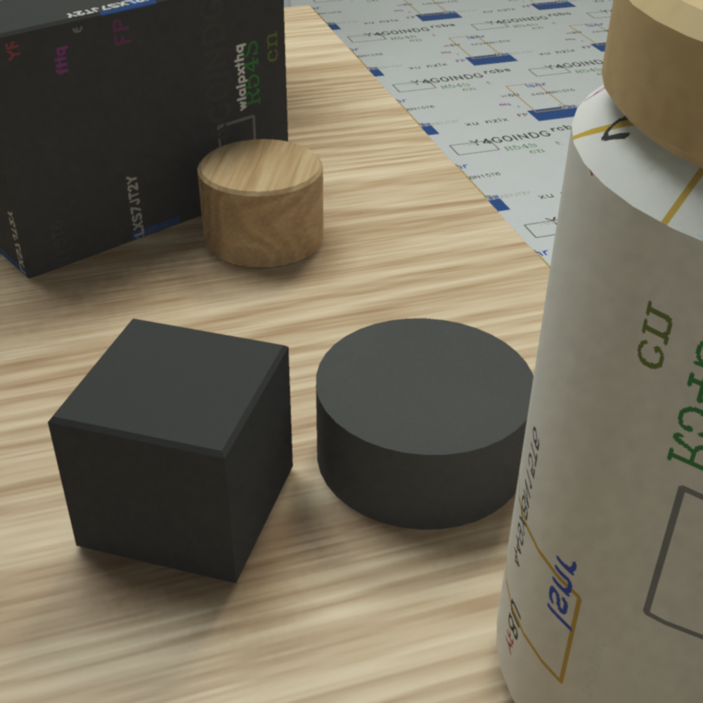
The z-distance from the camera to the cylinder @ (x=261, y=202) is 274 mm.
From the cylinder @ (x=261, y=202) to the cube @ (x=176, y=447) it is 116 mm.
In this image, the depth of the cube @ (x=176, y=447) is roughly 174 mm.
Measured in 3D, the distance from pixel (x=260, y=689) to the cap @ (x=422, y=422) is 61 mm.
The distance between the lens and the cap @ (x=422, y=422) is 200 mm.
